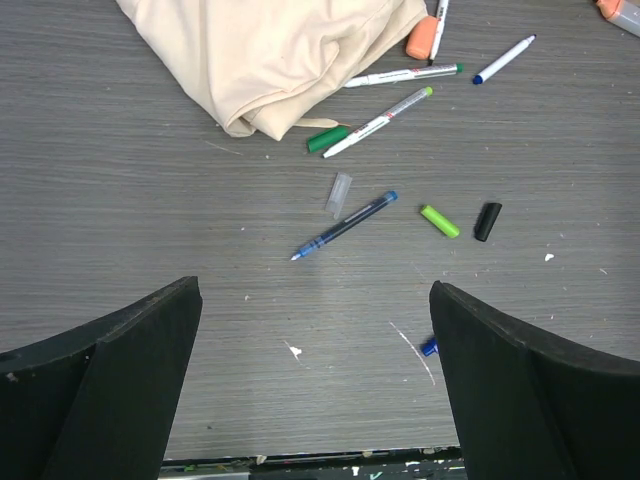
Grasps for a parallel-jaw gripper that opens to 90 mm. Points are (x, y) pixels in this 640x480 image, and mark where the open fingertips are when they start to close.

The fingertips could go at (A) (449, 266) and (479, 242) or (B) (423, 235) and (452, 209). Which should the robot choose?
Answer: B

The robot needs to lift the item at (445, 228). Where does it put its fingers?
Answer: [[427, 234], [446, 209]]

